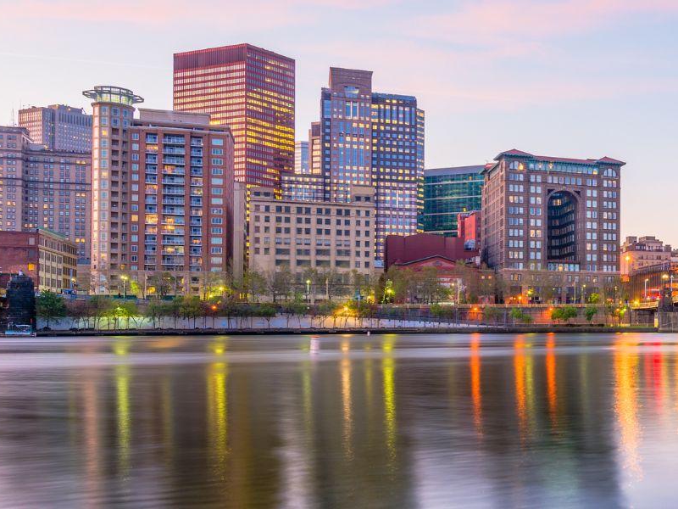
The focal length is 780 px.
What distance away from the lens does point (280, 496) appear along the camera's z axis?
37.0ft

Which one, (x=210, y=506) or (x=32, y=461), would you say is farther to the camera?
(x=32, y=461)

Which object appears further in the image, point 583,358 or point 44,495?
point 583,358

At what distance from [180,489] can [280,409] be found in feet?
33.5

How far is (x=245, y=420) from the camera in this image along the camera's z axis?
1958 cm

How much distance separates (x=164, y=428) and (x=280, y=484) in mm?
6883

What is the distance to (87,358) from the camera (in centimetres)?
5169

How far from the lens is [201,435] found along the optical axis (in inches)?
669

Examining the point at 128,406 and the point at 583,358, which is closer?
the point at 128,406

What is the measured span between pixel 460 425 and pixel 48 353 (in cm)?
4863

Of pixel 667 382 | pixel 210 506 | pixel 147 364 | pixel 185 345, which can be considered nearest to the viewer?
pixel 210 506

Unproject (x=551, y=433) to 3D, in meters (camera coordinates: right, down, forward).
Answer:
(4.65, 3.92, 16.70)

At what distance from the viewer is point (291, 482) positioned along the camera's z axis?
1223 centimetres

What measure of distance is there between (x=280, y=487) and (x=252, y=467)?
1626 mm

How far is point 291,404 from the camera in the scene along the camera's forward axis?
23224 millimetres

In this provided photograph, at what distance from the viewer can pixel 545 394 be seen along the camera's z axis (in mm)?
25120

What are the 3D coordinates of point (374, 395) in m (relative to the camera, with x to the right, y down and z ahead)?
(1.16, 4.60, 25.27)

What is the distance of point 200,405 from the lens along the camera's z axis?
23016 millimetres

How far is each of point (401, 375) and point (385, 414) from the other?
533 inches

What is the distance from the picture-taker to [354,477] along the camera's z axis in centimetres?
1255

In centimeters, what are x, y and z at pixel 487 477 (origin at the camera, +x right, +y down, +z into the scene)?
(239, 358, 1232)

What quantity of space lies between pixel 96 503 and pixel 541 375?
2515cm

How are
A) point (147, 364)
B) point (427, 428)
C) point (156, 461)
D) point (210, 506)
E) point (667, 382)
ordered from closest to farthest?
point (210, 506), point (156, 461), point (427, 428), point (667, 382), point (147, 364)
